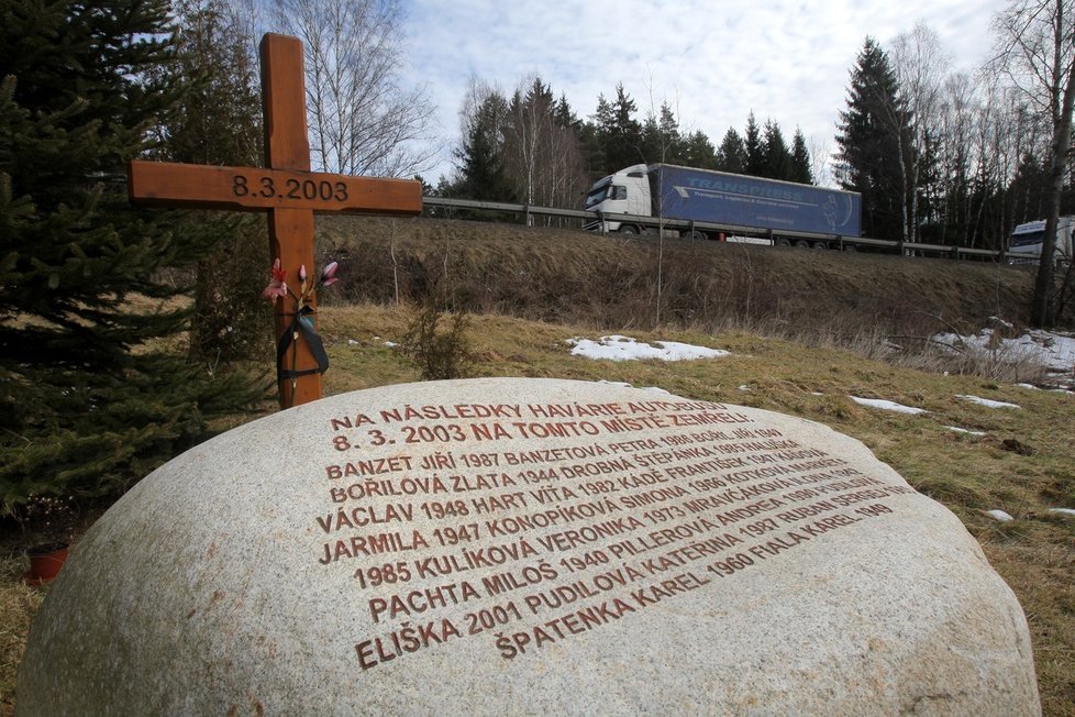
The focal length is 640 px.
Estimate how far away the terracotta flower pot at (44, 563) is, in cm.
303.5
